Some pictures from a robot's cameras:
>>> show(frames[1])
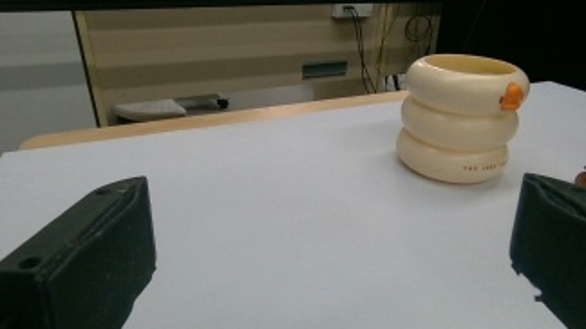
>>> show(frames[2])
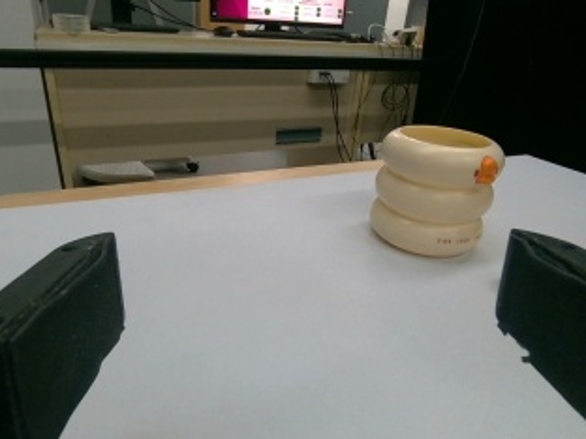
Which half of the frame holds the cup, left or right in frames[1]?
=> right
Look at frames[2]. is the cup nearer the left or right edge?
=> right
